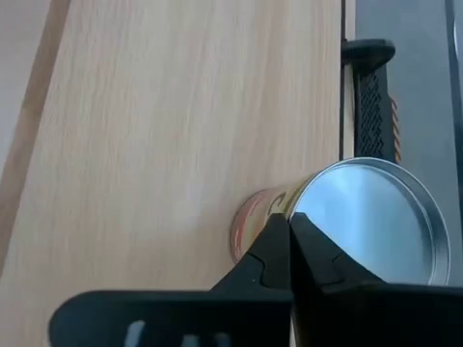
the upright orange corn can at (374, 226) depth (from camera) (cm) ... 12.7
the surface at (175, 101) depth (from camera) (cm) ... 19.5
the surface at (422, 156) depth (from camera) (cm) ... 143.3
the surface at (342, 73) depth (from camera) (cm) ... 25.2
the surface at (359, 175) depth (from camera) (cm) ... 12.8
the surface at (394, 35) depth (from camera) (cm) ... 155.1
